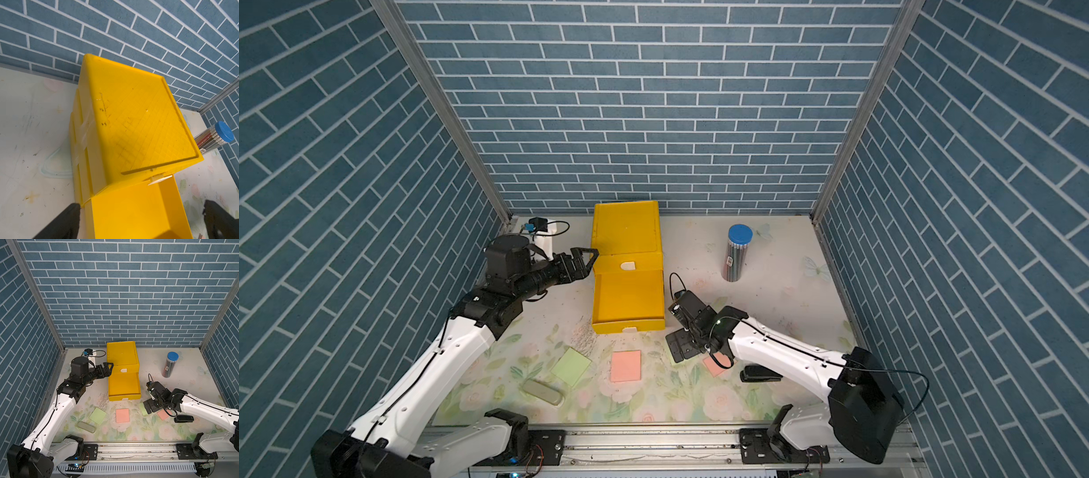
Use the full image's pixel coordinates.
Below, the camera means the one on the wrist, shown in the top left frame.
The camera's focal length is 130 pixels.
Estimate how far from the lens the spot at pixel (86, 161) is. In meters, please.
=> Maybe 0.225 meters.
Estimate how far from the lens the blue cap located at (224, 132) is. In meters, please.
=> Maybe 0.356 meters.
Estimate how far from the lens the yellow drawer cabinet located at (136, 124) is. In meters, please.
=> Maybe 0.206 meters.
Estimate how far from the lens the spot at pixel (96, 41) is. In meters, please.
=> Maybe 0.438 meters.
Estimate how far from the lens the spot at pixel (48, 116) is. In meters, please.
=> Maybe 0.407 meters.
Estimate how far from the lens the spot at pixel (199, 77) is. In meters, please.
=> Maybe 0.602 meters.
